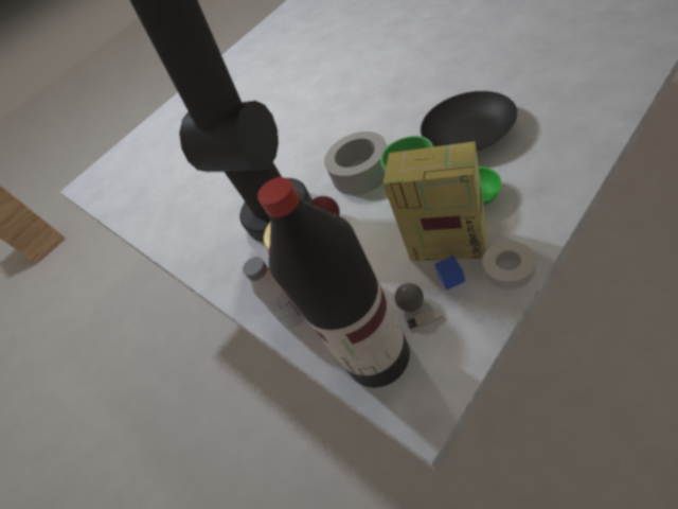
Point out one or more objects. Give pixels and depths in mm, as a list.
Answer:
- bottle [271, 293]: 591 mm
- USB stick [425, 318]: 584 mm
- box [438, 202]: 547 mm

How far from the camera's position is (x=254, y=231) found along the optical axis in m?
0.770

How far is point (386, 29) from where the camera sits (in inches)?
44.59

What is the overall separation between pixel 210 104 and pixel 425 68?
54.1 centimetres

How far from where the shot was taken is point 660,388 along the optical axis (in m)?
0.977

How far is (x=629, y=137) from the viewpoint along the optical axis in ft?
2.172

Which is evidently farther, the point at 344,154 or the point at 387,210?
the point at 344,154

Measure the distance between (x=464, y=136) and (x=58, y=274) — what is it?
6.609 ft

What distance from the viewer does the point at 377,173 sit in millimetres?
762

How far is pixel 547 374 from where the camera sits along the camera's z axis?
3.523 ft

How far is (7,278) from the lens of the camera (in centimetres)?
218.5

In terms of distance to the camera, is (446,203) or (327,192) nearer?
(446,203)

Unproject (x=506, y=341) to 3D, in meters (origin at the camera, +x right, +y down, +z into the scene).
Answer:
(0.205, 0.107, 0.538)

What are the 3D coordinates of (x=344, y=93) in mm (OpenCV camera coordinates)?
(13, -368, 1009)

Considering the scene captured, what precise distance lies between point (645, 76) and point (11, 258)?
2.731m

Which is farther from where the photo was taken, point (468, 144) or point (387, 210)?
point (387, 210)

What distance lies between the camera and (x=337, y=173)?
766 mm

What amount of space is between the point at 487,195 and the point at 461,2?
66.9 centimetres
